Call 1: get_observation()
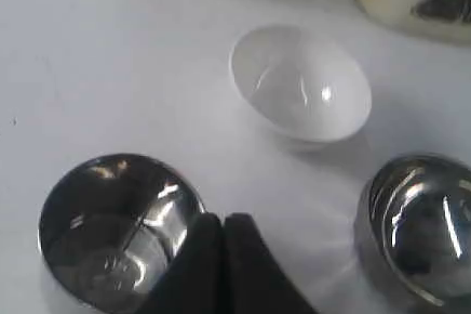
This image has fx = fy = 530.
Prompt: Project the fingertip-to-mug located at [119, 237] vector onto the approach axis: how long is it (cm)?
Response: 17

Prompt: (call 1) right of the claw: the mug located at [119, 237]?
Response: No

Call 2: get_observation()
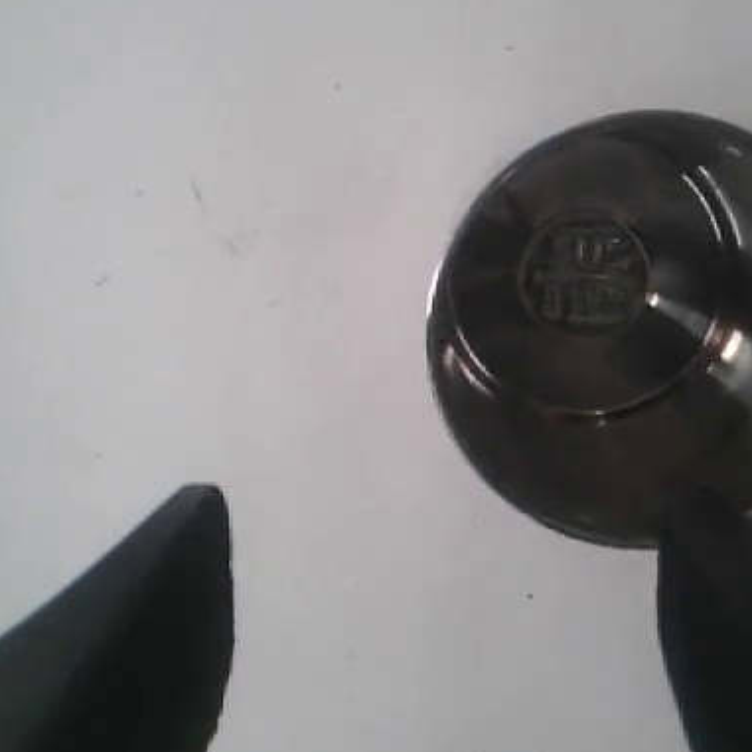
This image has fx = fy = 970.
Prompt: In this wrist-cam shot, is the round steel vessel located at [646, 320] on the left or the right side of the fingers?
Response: right

